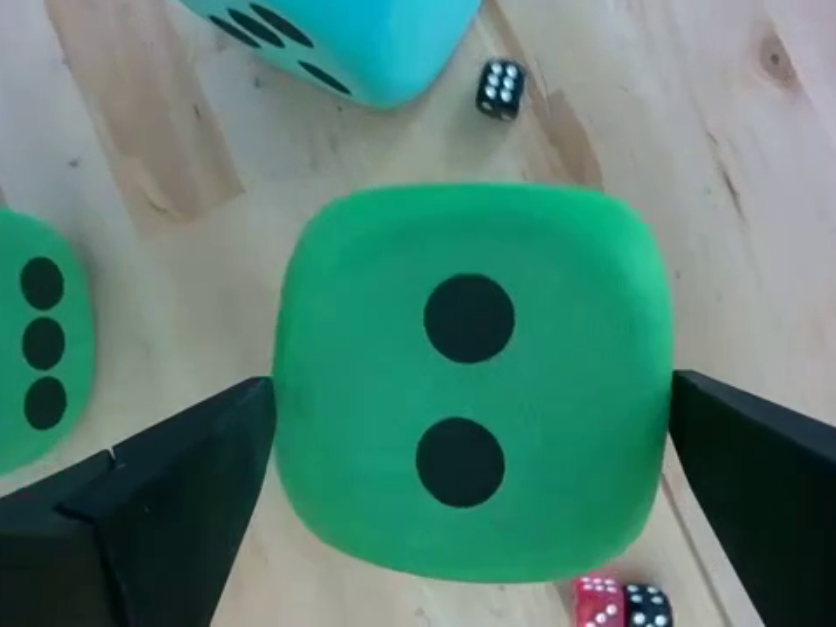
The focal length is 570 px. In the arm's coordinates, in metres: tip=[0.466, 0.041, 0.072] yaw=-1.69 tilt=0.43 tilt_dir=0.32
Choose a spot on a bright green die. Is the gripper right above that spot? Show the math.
Bright green die: pixel (469, 377)
Going straight down, the gripper lands at: (487, 408)
Gap right in the picture ≈ -0.003 m
Gap up in the picture ≈ 0.006 m
Picture right, in the arm's axes = (cos(yaw), sin(yaw)) = (cos(-1.69), sin(-1.69)) = (-0.119, -0.993)
Picture up, in the arm's axes = (-sin(yaw), cos(yaw)) = (0.993, -0.119)
Move = gap right · picture right + gap up · picture up = -0.003 · (-0.119, -0.993) + 0.006 · (0.993, -0.119) = (0.006, 0.002) m
New position = tip + move = (0.466, 0.041) + (0.006, 0.002) = (0.472, 0.043) m
Distance to move = √(0.006² + 0.002²) = 0.006 m
Lined up (within 0.02 m)? 0.006 < 0.02, so yes
